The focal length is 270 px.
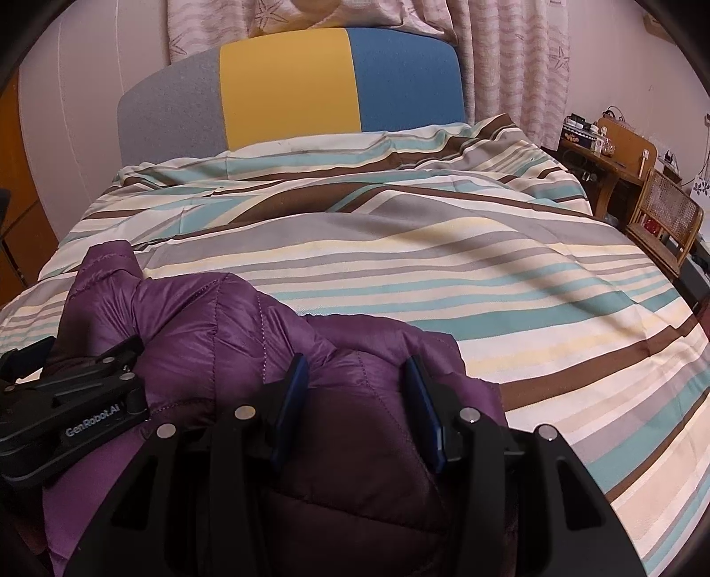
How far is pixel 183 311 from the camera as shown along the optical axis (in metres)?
0.116

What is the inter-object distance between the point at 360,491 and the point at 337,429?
25mm

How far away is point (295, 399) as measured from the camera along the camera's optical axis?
92 mm

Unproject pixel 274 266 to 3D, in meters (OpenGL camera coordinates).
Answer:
(-0.063, 0.024, -0.205)

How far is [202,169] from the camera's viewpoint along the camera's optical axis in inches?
22.43

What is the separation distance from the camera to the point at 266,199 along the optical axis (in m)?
0.280

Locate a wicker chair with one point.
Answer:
(666, 218)

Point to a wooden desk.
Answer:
(608, 164)

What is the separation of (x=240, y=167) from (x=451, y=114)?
670 millimetres

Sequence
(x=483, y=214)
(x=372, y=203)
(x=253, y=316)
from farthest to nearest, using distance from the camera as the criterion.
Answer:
(x=372, y=203) > (x=483, y=214) > (x=253, y=316)

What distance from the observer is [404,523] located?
59mm

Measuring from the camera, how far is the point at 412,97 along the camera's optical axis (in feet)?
2.147

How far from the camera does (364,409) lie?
95 mm

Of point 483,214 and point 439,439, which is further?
point 483,214

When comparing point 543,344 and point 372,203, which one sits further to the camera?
point 372,203

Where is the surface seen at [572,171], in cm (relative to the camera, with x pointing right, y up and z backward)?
(107.3, 62.3, -92.0)

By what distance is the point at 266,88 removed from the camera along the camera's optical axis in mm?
555

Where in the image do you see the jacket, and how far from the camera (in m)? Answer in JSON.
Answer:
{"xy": [213, 329], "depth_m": 0.110}

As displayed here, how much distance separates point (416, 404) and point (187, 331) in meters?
0.102

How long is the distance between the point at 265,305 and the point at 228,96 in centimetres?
75.7
